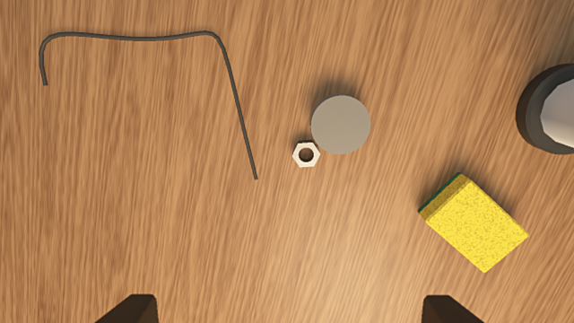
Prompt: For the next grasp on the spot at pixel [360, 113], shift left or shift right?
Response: Right

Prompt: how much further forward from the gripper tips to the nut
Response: 28.0 centimetres

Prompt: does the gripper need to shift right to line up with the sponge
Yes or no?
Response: Yes

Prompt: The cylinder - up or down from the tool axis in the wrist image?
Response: Up

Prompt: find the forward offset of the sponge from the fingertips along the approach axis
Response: 26.2 centimetres

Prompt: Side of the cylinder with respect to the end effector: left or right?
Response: Right

